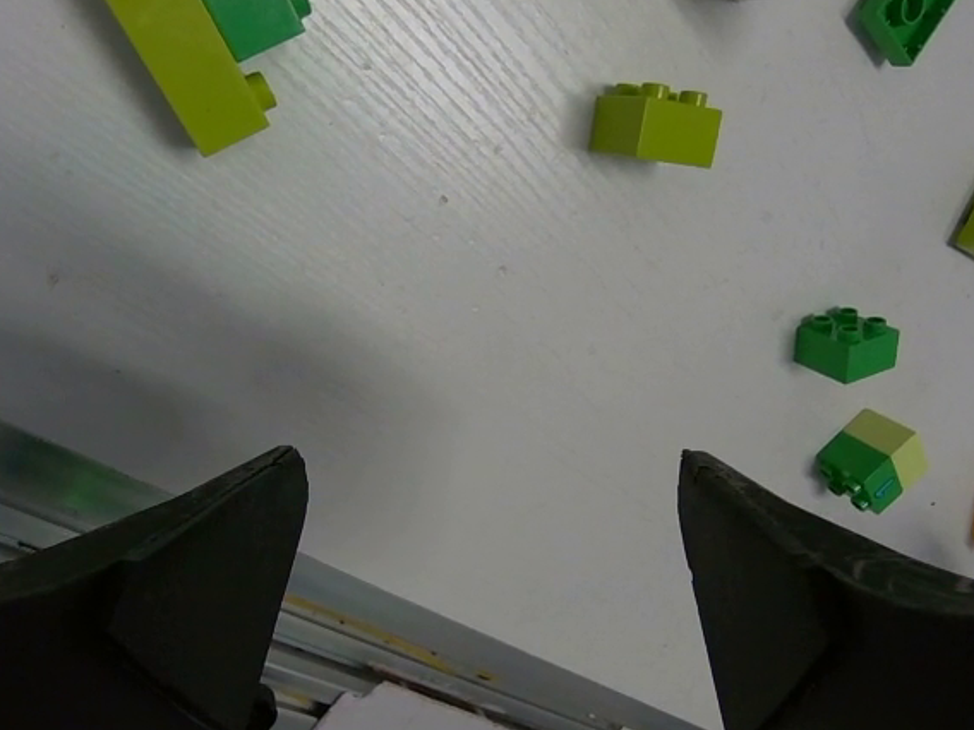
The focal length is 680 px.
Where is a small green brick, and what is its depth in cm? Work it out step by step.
Pixel: (844, 347)
Endpoints: (797, 329), (895, 361)
Span in pixels = √((895 - 797)² + (361 - 329)²) = 103 px
Actual span ≈ 4.6 cm
Depth = focal length · actual span / span in pixels = 680 · 4.6 / 103 = 30.4 cm
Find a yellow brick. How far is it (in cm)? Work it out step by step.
Pixel: (220, 103)
Endpoints: (148, 67), (212, 27)
Span in pixels = √((212 - 148)² + (67 - 27)²) = 75 px
Actual span ≈ 1.8 cm
Depth = focal length · actual span / span in pixels = 680 · 1.8 / 75 = 16.3 cm
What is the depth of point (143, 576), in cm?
8.5
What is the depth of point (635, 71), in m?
0.241
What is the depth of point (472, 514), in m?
0.287
